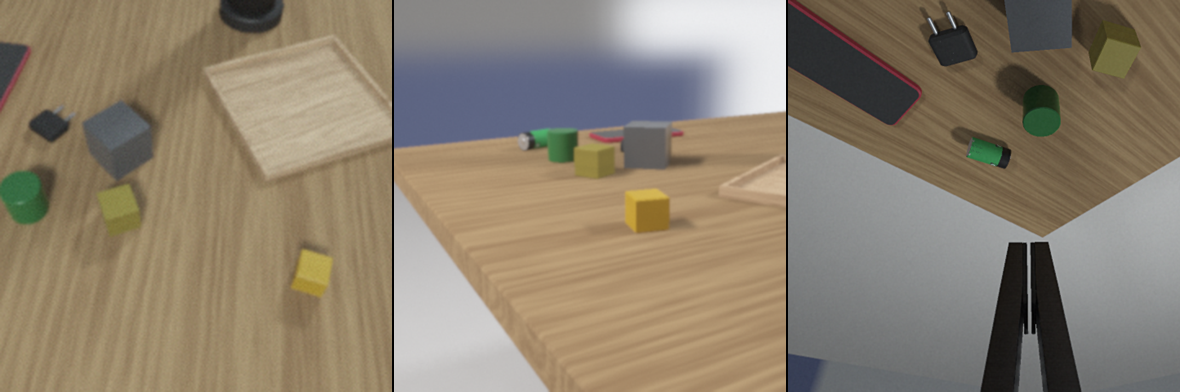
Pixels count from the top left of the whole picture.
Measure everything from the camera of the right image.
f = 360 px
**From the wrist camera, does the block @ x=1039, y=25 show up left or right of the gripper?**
Right

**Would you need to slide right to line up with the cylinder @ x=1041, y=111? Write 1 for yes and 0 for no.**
1

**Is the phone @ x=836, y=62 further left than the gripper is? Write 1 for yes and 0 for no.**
1

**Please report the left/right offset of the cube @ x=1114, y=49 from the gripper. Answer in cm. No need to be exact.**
Right: 8 cm

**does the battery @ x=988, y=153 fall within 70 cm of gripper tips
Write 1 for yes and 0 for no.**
1

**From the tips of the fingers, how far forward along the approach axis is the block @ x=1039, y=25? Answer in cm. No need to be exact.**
23 cm

